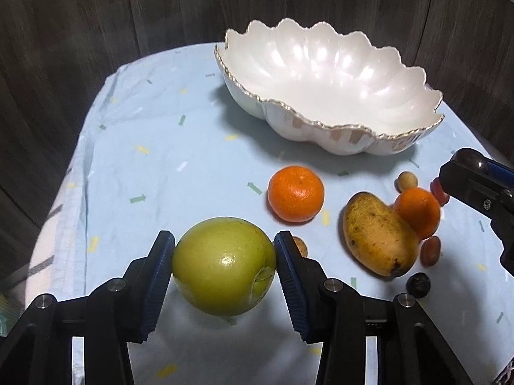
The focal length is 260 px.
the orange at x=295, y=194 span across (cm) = 4.4
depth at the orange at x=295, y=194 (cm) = 18.0
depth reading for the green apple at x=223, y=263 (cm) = 9.5
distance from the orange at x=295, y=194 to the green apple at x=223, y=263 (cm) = 10.2
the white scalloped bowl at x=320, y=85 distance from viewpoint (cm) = 33.1
